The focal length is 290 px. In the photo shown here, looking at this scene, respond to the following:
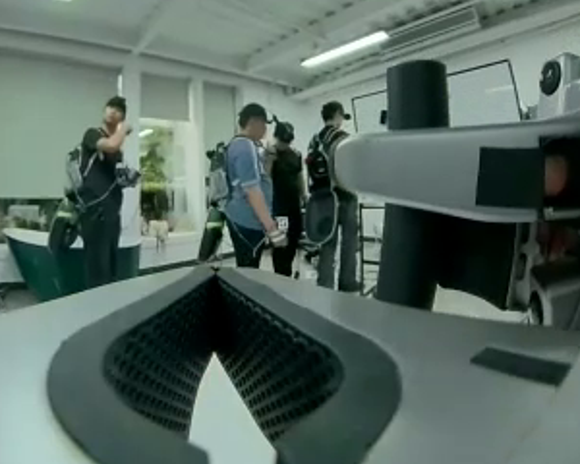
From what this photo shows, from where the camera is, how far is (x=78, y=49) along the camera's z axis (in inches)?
84.61

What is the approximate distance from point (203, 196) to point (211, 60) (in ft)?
6.035

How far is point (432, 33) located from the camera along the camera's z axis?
2.818m

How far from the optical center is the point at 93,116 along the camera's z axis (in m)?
2.528

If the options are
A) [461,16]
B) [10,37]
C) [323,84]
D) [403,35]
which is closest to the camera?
[10,37]

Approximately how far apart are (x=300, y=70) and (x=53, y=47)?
3635 mm

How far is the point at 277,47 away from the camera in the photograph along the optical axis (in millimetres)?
3241

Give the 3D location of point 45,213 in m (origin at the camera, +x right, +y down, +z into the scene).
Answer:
(-2.449, -0.009, 2.384)

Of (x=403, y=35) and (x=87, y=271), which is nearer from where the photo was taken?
(x=87, y=271)

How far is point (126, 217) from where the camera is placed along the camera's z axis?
2.982 metres

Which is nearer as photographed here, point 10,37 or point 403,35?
point 10,37

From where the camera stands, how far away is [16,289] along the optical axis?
2.145 m

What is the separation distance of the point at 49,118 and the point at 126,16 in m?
1.400

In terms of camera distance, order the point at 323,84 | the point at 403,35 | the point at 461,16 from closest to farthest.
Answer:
the point at 461,16, the point at 403,35, the point at 323,84

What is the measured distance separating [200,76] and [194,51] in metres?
0.410

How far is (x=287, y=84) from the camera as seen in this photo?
169.21 inches

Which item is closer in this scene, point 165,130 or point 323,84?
point 165,130

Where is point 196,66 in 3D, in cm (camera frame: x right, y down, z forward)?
(-121.0, -219.2, 334.1)

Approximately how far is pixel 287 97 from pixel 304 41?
66.30 inches

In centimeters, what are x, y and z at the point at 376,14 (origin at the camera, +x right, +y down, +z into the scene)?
(100.5, -207.1, 244.0)

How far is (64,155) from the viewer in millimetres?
2394

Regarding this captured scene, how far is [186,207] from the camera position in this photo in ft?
12.120

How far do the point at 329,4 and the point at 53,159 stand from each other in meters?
3.399
